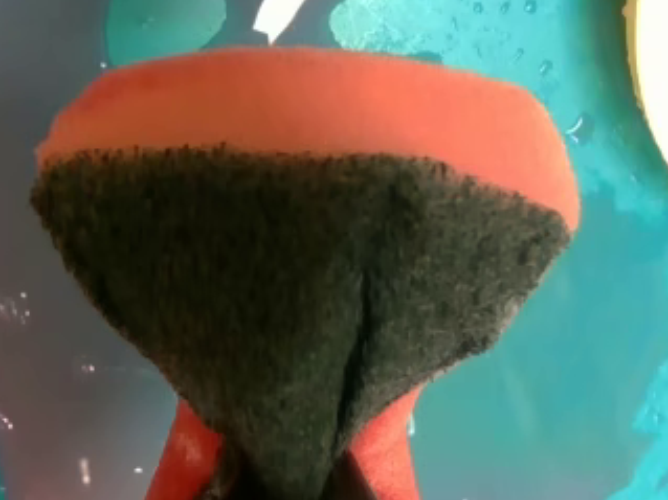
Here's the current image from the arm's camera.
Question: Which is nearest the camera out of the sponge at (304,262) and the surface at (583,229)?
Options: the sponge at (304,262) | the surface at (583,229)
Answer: the sponge at (304,262)

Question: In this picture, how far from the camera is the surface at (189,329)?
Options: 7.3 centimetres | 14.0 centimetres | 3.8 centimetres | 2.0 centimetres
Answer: 7.3 centimetres

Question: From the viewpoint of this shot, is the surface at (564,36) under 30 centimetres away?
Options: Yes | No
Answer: Yes

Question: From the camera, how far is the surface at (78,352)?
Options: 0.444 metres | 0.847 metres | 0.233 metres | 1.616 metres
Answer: 0.233 metres

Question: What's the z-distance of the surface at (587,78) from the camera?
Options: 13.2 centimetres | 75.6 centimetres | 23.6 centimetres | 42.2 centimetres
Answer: 23.6 centimetres

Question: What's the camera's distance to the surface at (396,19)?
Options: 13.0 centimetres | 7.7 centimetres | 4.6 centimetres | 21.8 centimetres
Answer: 21.8 centimetres

